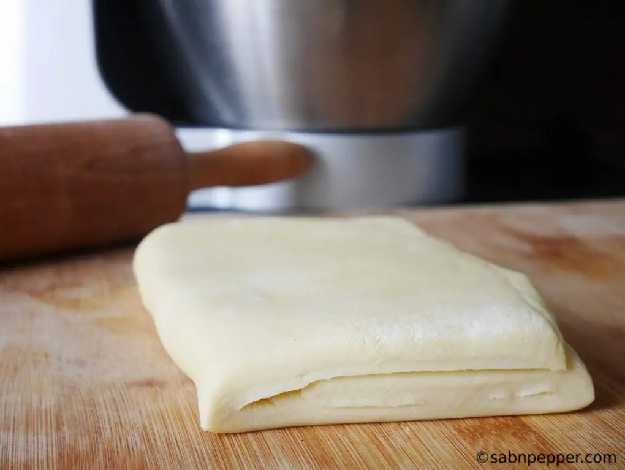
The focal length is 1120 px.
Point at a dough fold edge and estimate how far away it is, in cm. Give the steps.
Pixel: (410, 389)
Edges: (200, 415), (591, 383)
Apparent span = sqrt((591 - 200)^2 + (415 - 383)^2) = 392 px
Real span ≈ 13.9 cm
Depth = focal length * real span / apparent span = 1120 * 13.9 / 392 = 39.7 cm
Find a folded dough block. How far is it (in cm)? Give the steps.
Pixel: (348, 326)
Edges: (139, 291), (580, 361)
Apparent span = sqrt((580 - 139)^2 + (361 - 291)^2) = 447 px
Real span ≈ 16.0 cm
Depth = focal length * real span / apparent span = 1120 * 16.0 / 447 = 40.1 cm
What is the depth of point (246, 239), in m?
0.507
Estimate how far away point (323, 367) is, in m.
0.389
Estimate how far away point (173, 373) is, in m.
0.438
